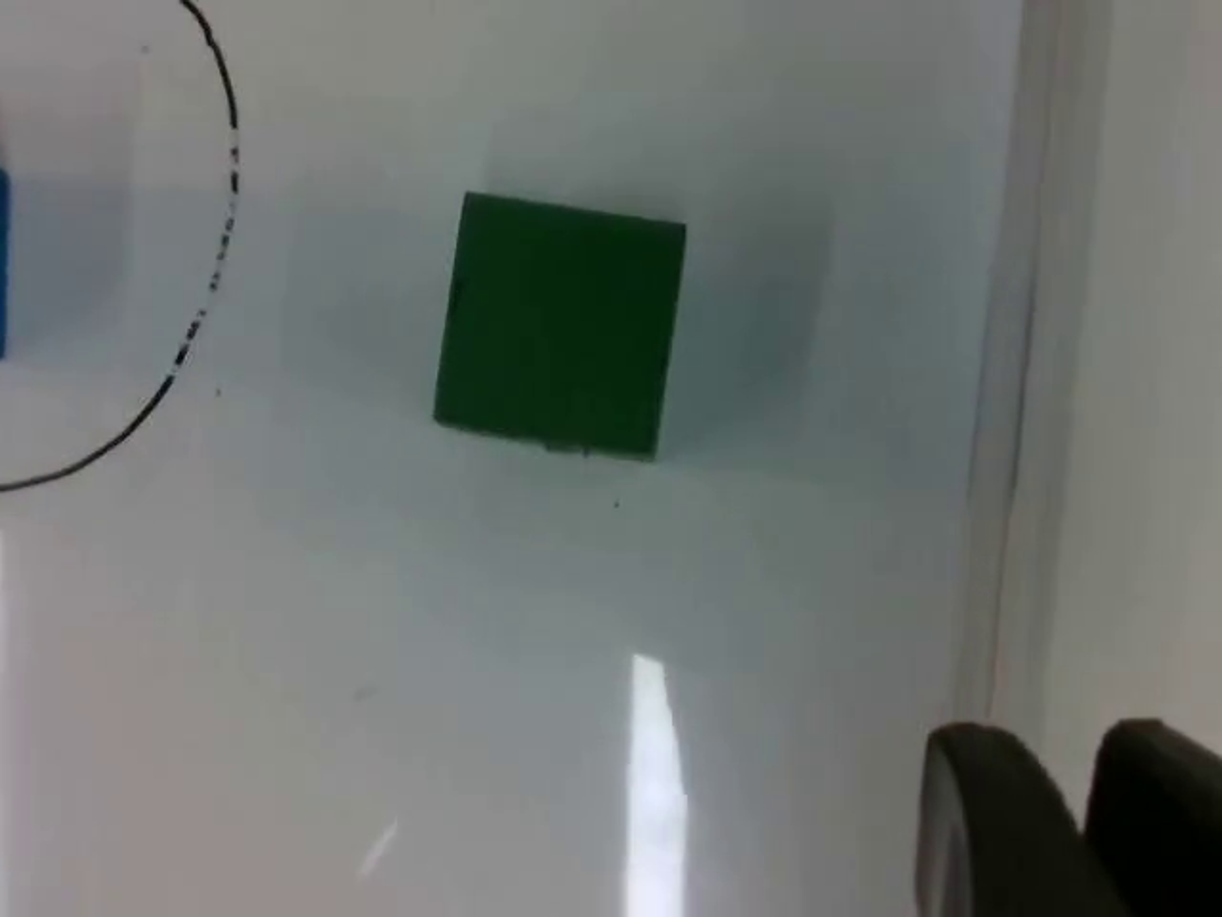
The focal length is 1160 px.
[INFO] width (the green cube at x=562, y=325): 48 millimeters.
[INFO] the circle at x=230, y=151 ↔ the green cube at x=562, y=325 distance: 118 millimeters.
